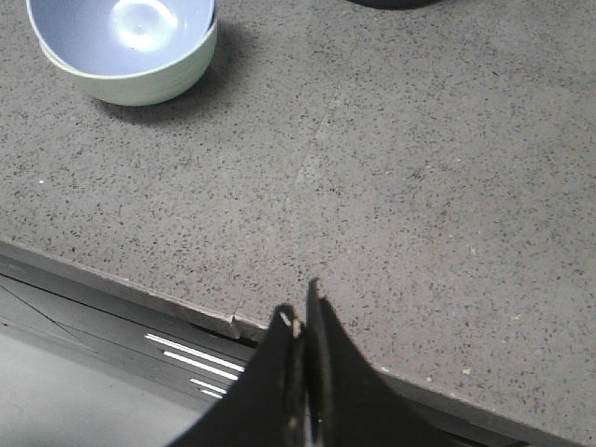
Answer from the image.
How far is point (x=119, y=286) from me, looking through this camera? Looks like 12.1 inches.
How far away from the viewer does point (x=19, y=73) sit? Roughly 15.7 inches.
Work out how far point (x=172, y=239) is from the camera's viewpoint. 12.4 inches or so.
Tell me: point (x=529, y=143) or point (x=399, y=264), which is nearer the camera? Closer: point (x=399, y=264)
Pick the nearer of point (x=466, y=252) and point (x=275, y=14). Pretty sure it's point (x=466, y=252).
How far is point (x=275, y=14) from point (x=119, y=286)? The distance is about 11.4 inches.
